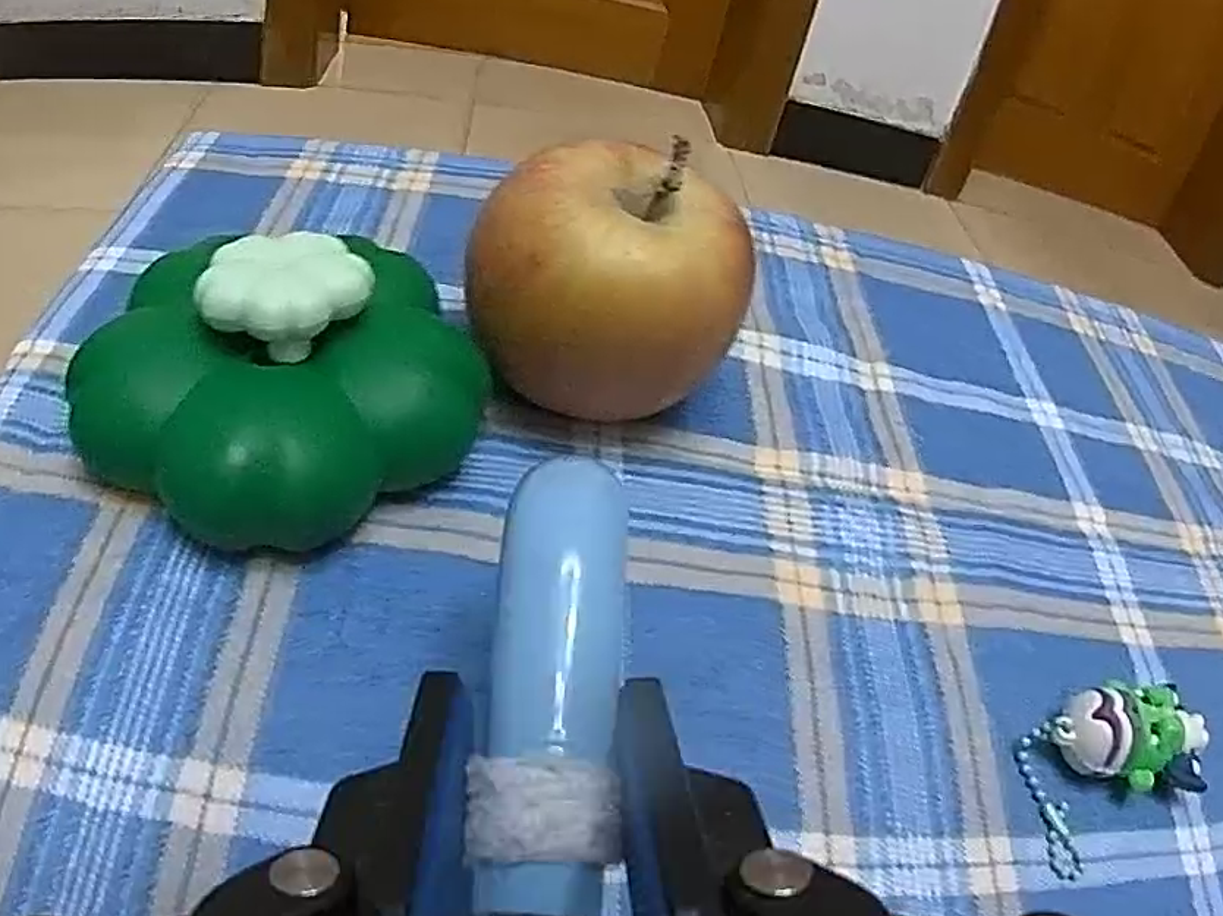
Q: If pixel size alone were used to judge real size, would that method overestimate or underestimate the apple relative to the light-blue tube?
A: underestimate
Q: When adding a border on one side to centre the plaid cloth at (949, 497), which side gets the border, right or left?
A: right
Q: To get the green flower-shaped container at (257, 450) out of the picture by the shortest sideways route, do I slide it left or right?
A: left
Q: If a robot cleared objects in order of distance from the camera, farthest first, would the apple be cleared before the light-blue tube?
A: yes
